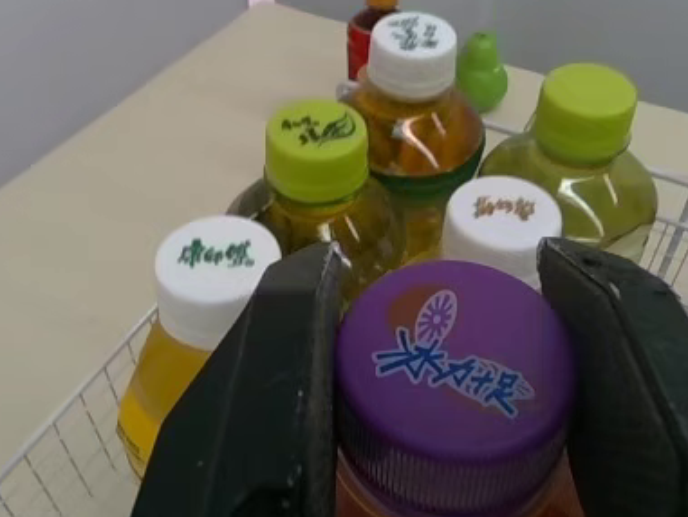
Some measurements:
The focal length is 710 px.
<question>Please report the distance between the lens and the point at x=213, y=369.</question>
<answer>7.1 centimetres</answer>
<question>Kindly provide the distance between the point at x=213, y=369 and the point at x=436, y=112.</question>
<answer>19.0 centimetres</answer>
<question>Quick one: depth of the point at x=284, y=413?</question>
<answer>6.5 centimetres</answer>
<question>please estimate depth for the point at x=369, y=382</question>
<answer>7.9 centimetres</answer>
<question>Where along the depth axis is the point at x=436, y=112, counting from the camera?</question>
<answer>24.6 centimetres</answer>
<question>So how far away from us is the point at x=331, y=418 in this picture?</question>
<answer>7.7 centimetres</answer>
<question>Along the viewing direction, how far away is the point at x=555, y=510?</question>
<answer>9.4 centimetres</answer>
